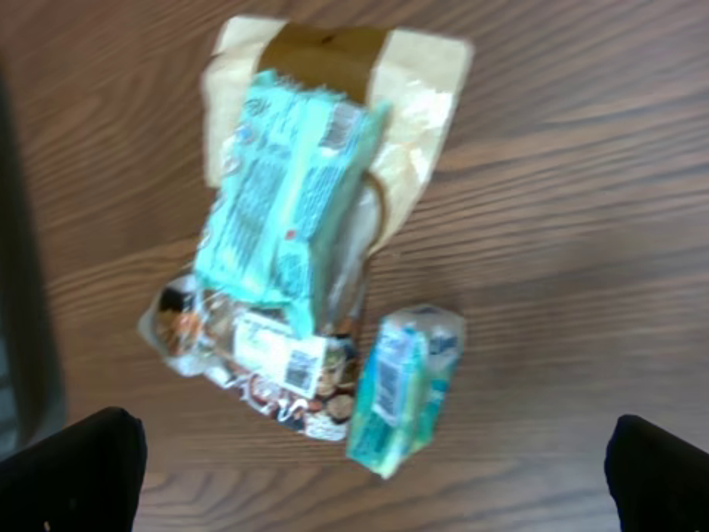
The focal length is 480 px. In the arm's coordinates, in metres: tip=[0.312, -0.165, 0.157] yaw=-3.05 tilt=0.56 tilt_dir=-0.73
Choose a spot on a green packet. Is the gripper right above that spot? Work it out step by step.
Green packet: at (420, 340)
Spot straight below the gripper: (494, 318)
Offset right in the picture ~ -0.022 m
Offset up in the picture ~ -0.003 m
Picture right, in the arm's axes = (cos(yaw), sin(yaw)) = (cos(-3.05), sin(-3.05)) = (-0.996, -0.091)
Picture up, in the arm's axes = (-sin(yaw), cos(yaw)) = (0.091, -0.996)
Move = offset right * picture right + offset up * picture up = -0.022 * (-0.996, -0.091) + (-0.003) * (0.091, -0.996) = (0.022, 0.005) m
Goal = tip + move = (0.312, -0.165) + (0.022, 0.005) = (0.334, -0.160) m
Distance to move = sqrt(0.022**2 + 0.005**2) = 0.023 m
Lined up (within 0.02 m)? 0.023 >= 0.02, so no
